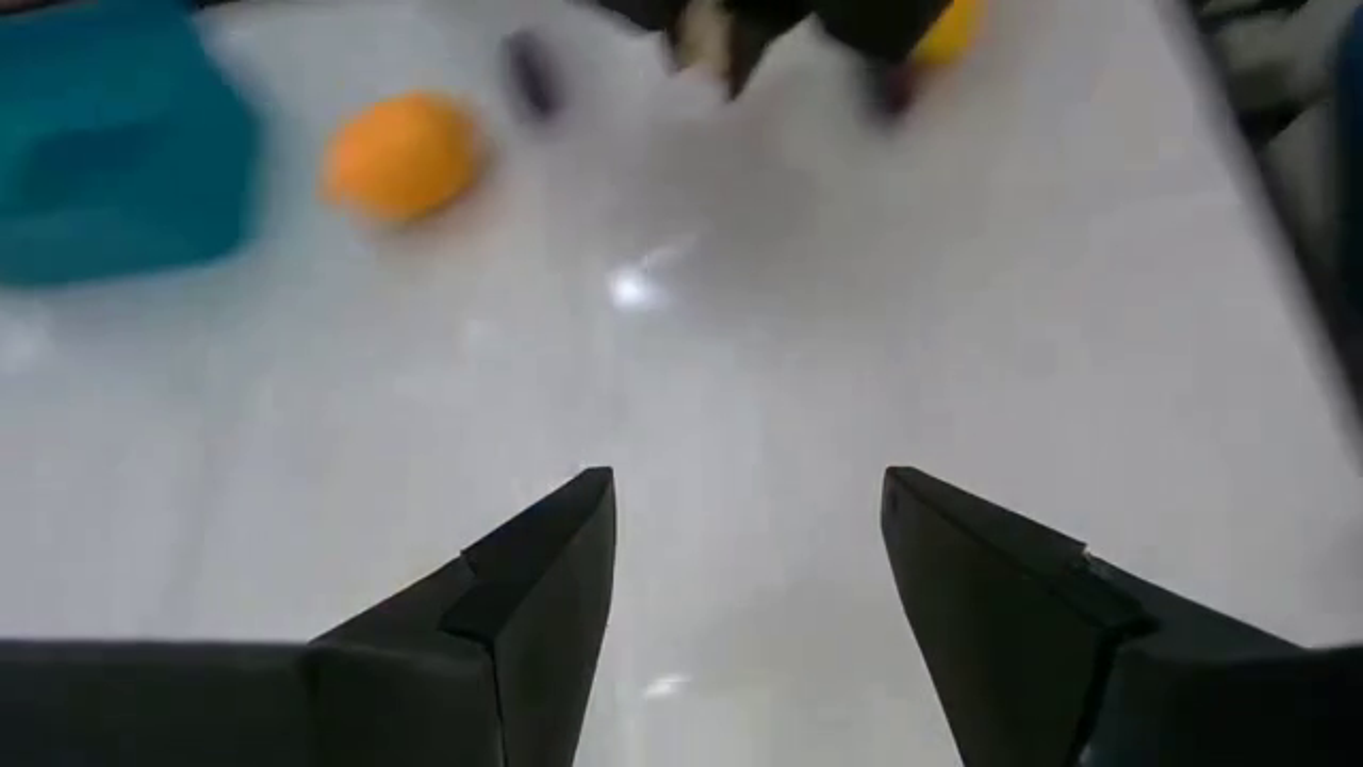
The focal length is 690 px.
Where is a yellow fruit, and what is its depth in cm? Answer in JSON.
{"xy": [405, 158], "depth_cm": 32.5}
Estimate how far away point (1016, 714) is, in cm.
7.2
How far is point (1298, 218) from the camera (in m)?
0.29
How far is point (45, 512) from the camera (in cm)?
34.0
